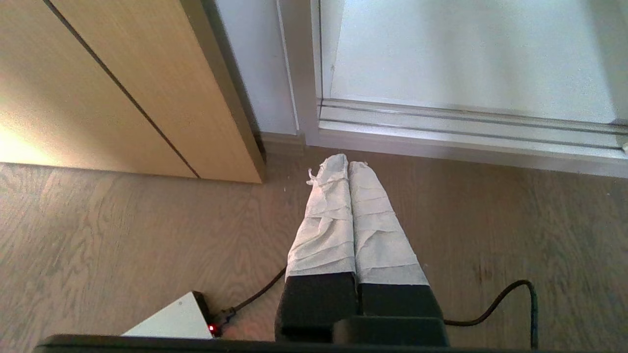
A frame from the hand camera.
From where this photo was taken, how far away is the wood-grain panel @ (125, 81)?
The wood-grain panel @ (125, 81) sits about 42.5 centimetres away.
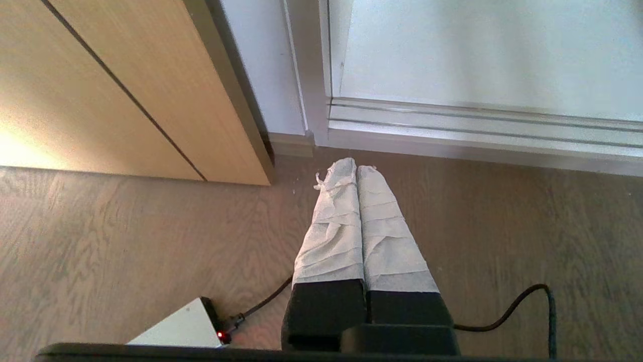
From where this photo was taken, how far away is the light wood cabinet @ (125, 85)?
The light wood cabinet @ (125, 85) sits about 42.7 centimetres away.
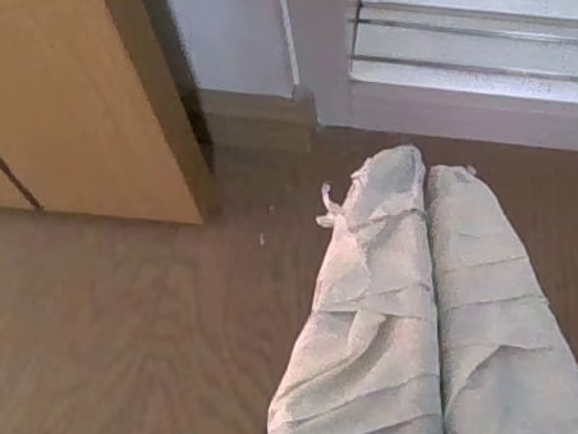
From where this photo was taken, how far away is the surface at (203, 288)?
The surface at (203, 288) sits about 74.5 centimetres away.
